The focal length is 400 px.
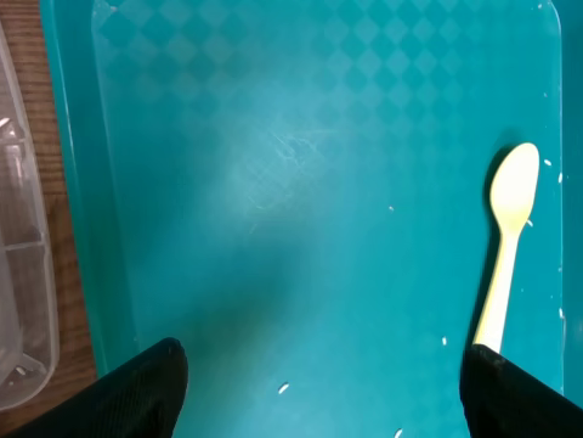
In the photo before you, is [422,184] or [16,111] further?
[422,184]

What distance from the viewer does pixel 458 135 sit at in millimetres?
230

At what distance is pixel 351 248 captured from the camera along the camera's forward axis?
0.22 metres

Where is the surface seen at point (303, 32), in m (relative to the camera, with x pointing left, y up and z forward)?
(-0.006, 0.098, 0.207)

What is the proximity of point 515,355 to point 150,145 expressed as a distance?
10.29 inches

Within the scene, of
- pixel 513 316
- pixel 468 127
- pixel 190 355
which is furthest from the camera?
pixel 513 316

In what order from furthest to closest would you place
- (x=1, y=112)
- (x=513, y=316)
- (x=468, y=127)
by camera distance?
(x=513, y=316) > (x=468, y=127) > (x=1, y=112)

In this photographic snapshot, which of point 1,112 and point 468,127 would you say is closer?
point 1,112

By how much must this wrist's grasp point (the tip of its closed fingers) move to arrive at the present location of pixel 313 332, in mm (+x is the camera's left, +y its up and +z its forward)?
(-6, -30, 128)

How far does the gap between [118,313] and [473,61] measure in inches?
9.44

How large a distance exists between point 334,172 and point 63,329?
156mm

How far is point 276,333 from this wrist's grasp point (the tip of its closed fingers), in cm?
12.8

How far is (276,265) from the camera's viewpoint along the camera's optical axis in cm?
21.5

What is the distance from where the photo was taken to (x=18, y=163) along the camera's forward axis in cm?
18.4

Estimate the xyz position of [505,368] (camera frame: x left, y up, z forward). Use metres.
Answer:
(-0.043, -0.030, 0.075)

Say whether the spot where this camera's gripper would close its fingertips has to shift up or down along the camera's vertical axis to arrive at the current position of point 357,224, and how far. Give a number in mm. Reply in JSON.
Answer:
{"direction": "up", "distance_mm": 31}

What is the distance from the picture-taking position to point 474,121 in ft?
0.76

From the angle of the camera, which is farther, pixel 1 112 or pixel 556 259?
pixel 556 259

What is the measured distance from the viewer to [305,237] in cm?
21.7

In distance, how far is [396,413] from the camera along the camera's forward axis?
238 millimetres

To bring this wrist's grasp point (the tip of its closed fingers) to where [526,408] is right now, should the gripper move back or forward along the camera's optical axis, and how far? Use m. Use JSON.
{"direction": "back", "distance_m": 0.030}

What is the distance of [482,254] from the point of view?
0.24 metres

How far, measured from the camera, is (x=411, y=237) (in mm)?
229

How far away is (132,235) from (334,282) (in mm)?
108

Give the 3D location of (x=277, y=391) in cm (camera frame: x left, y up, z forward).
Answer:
(0.7, -9.6, 22.1)

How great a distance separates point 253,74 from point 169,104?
4.4 centimetres

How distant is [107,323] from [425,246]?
6.89 inches
